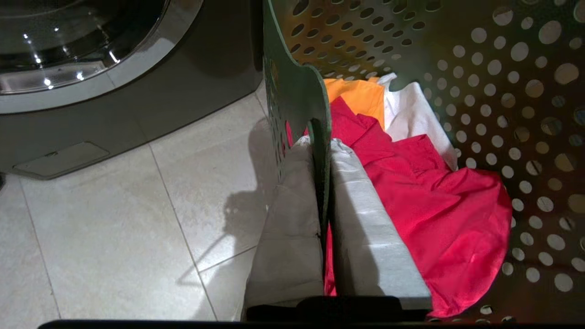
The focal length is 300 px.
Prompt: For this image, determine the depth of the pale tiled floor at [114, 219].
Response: roughly 83.9 cm

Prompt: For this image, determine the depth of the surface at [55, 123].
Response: roughly 60.9 cm

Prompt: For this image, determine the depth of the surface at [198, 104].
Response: roughly 82.1 cm

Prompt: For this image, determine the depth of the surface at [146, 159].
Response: roughly 88.2 cm

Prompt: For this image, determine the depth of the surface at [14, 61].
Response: roughly 45.1 cm

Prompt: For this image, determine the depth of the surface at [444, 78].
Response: roughly 31.6 cm

